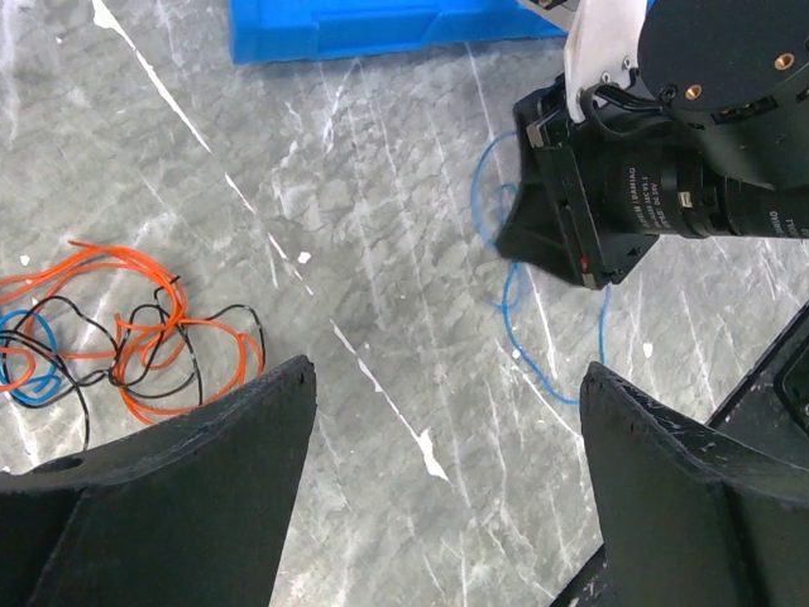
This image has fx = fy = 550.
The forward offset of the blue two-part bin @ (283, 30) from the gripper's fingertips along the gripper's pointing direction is 19.7 cm.
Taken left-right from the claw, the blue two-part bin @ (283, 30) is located 8.9 cm left.
